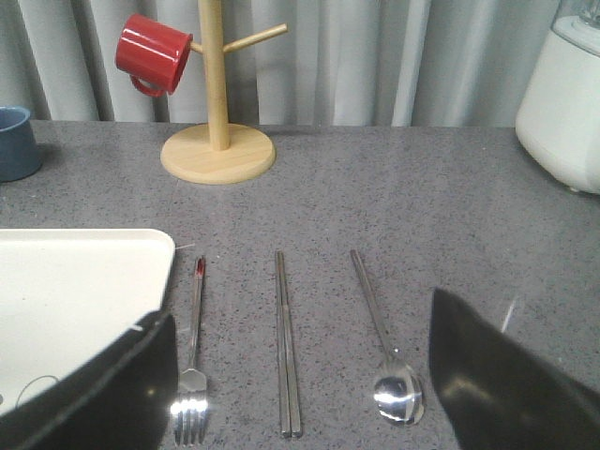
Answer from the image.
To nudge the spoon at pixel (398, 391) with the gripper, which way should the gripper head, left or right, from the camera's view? Right
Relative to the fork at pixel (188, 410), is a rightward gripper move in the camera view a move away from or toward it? Away from
